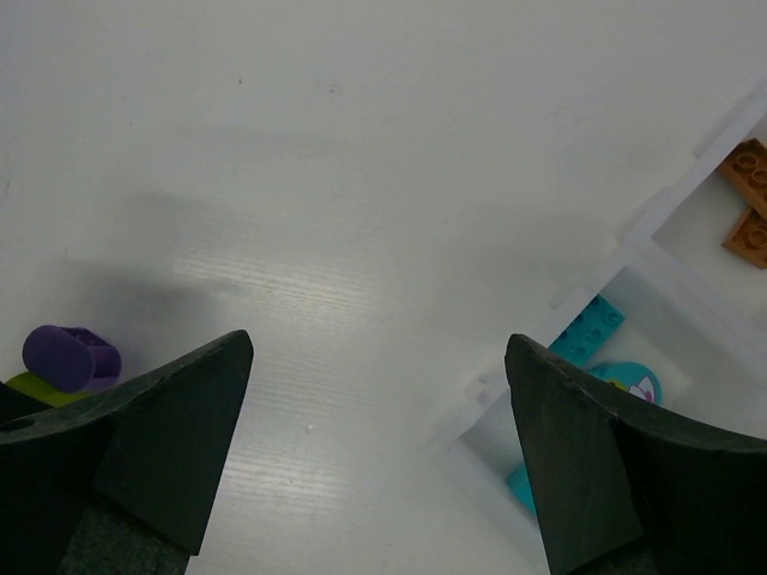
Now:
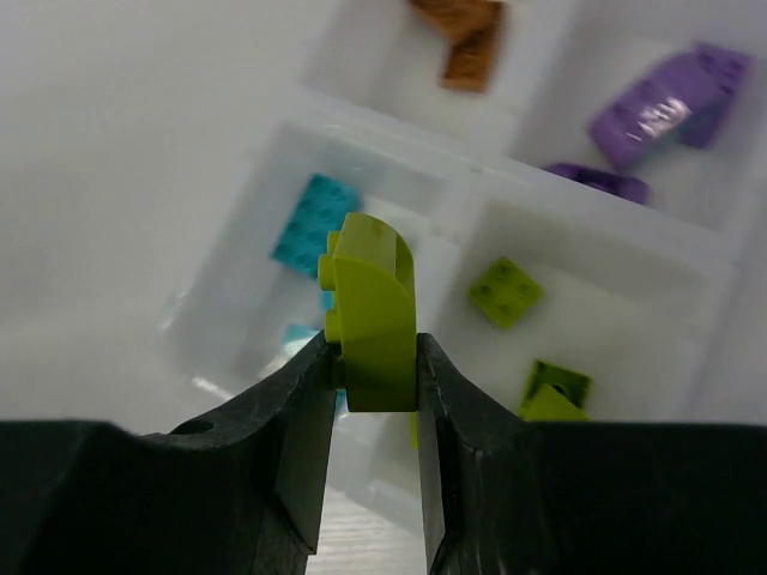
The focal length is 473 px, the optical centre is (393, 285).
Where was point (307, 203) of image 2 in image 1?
[581, 317]
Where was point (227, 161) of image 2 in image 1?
[496, 233]
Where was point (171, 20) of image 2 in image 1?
[470, 66]
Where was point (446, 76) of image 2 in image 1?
[729, 243]
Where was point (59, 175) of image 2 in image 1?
[320, 180]
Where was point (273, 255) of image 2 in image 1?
hidden
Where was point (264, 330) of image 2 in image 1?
[494, 407]
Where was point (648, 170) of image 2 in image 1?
out of view
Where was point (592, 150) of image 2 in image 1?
out of view
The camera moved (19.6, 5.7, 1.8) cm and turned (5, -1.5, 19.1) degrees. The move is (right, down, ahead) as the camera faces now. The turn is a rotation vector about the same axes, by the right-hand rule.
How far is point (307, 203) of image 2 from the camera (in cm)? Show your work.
In image 1: (581, 317)
Lens distortion: small
Without the rotation = (581, 317) rotated by (-5, 1.5, -19.1) degrees = (603, 292)
Shift in x = 603 - 307 = 296 px
Pixels from centre = 603 - 393 = 210 px
Depth = (focal length * move right - pixels from centre * move ahead) / shift = (473 * 19.6 - 210 * 1.8) / 296 = (9270.8 - 378) / 296 = 8892.8 / 296 = 30.0 cm
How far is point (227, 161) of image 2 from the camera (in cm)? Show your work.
In image 1: (496, 233)
Lens distortion: small
Without the rotation = (496, 233) rotated by (-5, 1.5, -19.1) degrees = (492, 241)
Shift in x = 492 - 227 = 265 px
Pixels from centre = 492 - 393 = 99 px
Depth = (focal length * move right - pixels from centre * move ahead) / shift = (473 * 19.6 - 99 * 1.8) / 265 = (9270.8 - 178.2) / 265 = 9092.6 / 265 = 34.3 cm
